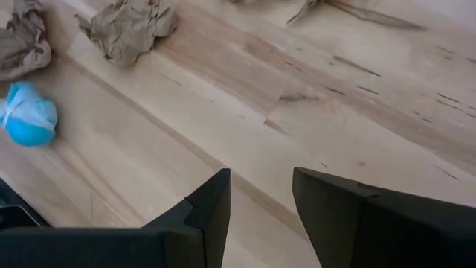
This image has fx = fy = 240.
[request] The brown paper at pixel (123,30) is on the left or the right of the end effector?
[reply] left
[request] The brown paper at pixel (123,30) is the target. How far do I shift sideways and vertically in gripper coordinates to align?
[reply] 11.5 cm left and 6.9 cm up
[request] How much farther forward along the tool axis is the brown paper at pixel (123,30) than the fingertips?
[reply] 13.9 cm
